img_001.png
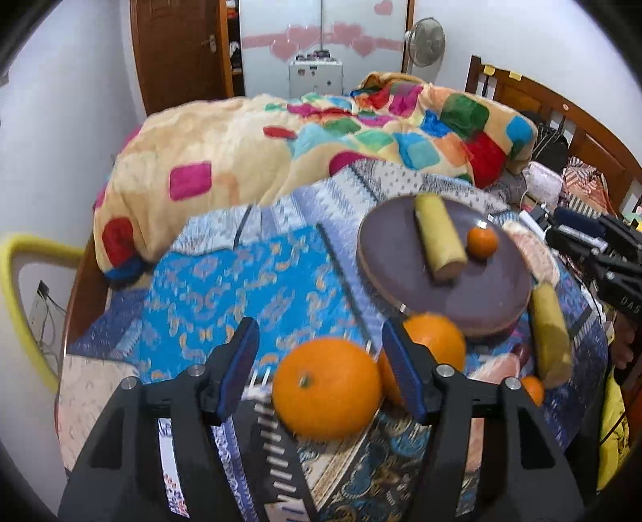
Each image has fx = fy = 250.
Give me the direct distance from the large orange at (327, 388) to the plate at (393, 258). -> 152 millimetres
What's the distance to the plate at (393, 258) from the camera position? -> 233 millimetres
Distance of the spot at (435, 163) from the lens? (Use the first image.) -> 508 millimetres
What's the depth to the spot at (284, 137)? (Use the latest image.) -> 502 millimetres
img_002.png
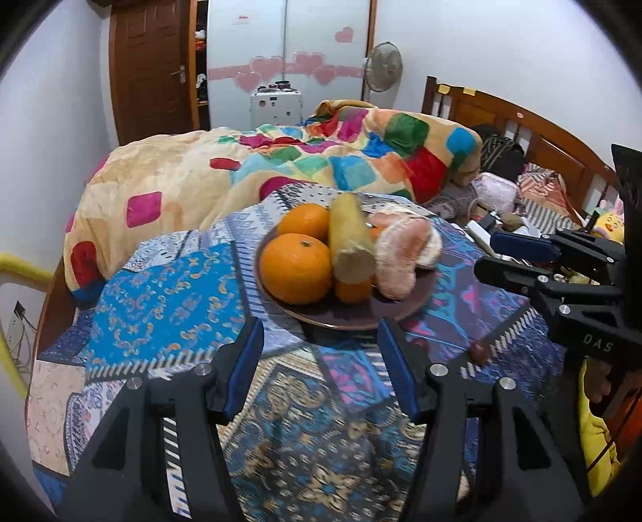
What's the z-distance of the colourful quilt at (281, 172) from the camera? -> 488 millimetres
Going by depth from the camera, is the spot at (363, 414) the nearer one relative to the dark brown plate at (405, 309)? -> yep
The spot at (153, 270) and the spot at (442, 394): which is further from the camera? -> the spot at (153, 270)
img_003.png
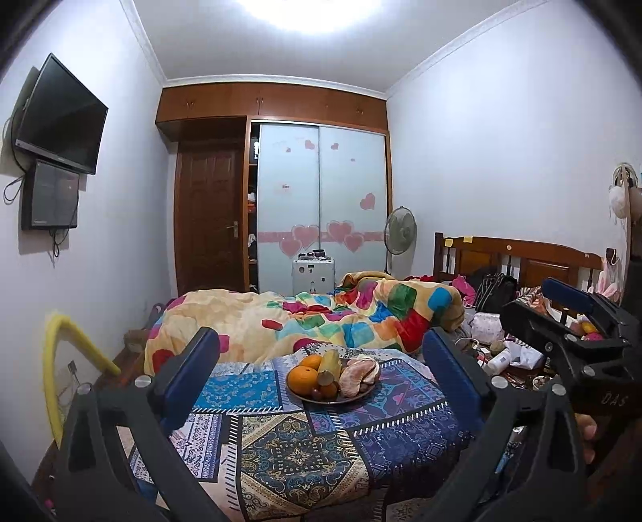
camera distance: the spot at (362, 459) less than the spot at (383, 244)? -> yep
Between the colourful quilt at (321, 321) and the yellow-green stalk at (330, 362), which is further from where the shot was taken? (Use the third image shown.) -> the colourful quilt
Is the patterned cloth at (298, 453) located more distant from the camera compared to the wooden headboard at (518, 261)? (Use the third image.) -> nope
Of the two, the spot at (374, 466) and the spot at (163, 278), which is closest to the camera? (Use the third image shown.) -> the spot at (374, 466)
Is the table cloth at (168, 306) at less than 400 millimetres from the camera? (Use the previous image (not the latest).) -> yep
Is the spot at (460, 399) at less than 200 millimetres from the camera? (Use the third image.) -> yep
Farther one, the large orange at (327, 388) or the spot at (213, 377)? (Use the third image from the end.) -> the large orange at (327, 388)
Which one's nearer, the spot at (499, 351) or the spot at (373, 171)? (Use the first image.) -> the spot at (499, 351)
